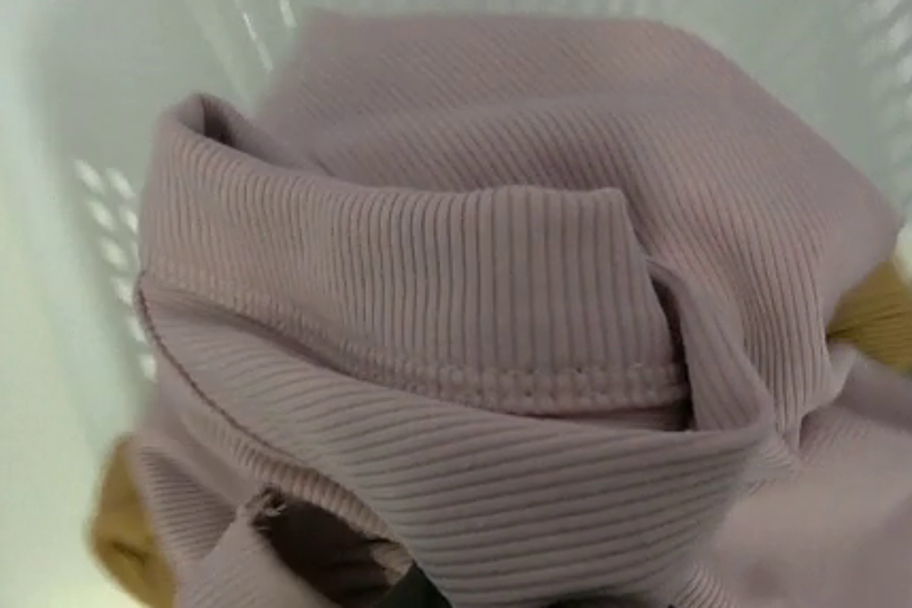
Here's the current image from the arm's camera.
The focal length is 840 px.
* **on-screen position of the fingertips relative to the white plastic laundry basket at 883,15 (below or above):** Below
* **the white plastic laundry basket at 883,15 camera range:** 25.9 cm
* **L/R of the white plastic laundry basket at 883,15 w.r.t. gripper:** Right
